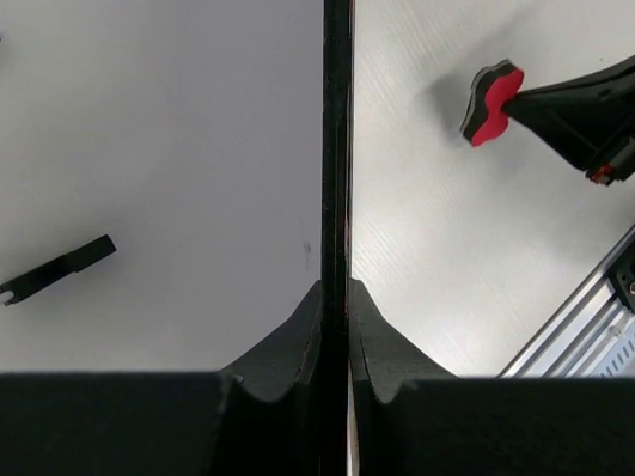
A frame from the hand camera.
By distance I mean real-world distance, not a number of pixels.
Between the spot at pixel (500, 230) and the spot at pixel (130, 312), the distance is 33.7 centimetres.
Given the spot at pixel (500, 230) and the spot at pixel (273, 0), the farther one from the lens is the spot at pixel (500, 230).
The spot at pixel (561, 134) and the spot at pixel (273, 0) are 24.6 centimetres apart.
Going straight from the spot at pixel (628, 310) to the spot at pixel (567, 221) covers 15.2 centimetres.
